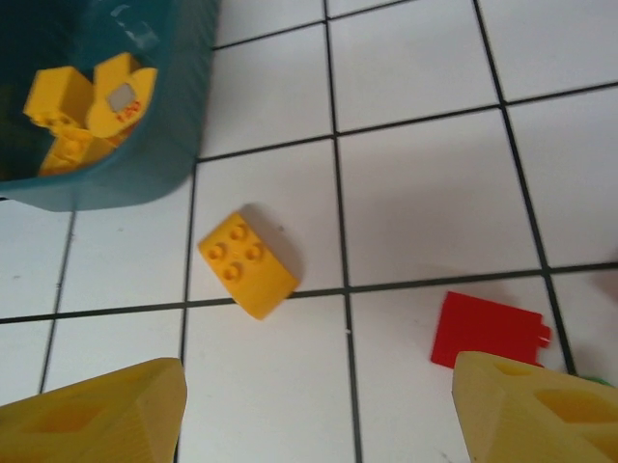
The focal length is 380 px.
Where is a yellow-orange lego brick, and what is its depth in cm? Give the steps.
Location: (258, 282)
Edge pixels: (214, 231), (278, 304)
Size in the image = √((278 - 214)² + (304 - 231)²) = 97 px
Physical size ≈ 5.7 cm
Depth = focal length · physical size / size in the image = 380 · 5.7 / 97 = 22.3 cm
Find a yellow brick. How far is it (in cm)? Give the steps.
Location: (61, 96)
Edge pixels: (50, 129), (71, 67)
Size in the image = √((71 - 50)² + (129 - 67)²) = 65 px
Physical size ≈ 5.0 cm
Depth = focal length · physical size / size in the image = 380 · 5.0 / 65 = 29.2 cm
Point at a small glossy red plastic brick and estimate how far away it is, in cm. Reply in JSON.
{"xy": [475, 323], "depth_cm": 15.9}
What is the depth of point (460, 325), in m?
0.16
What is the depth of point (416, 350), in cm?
19.0
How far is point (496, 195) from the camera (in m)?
0.20
